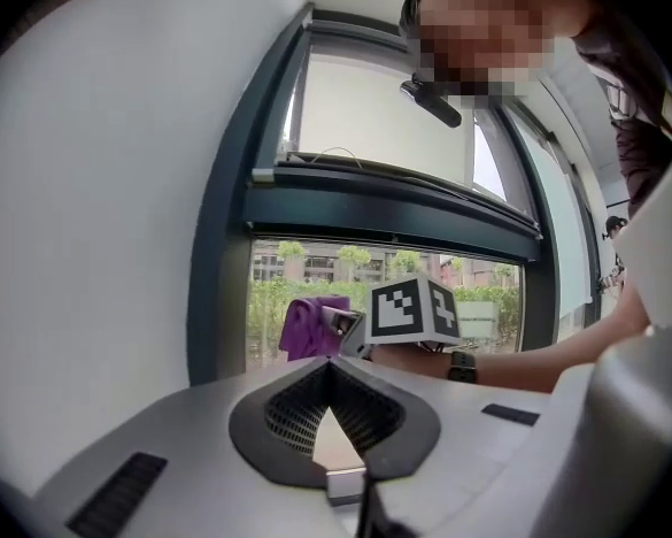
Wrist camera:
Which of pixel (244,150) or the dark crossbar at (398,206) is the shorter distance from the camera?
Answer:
Pixel (244,150)
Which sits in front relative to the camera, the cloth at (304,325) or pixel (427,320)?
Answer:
Pixel (427,320)
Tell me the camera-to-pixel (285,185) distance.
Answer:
253 millimetres
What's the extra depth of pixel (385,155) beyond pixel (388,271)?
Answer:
201 millimetres
